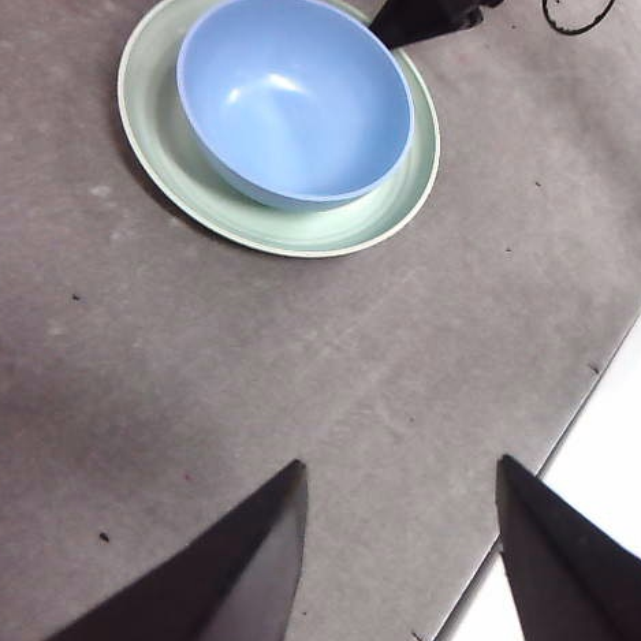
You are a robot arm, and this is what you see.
> How far left or right should I steer the arm to line up with the blue bowl @ (298, 100), in inches? No need to be exact. Count right as positive.
-3
> Can you see if the green plate @ (155, 122) is left of the fingertips? (yes/no)
Yes.
> In the camera on the hand, the blue bowl @ (298, 100) is how much up or down from the gripper center line, in inches? No need to be exact. Count down as positive.
-3
> What up/down adjustment of the end effector, in its own frame, centers it on the green plate @ (155, 122), in inches? No need to be exact. Positive means down.
-2
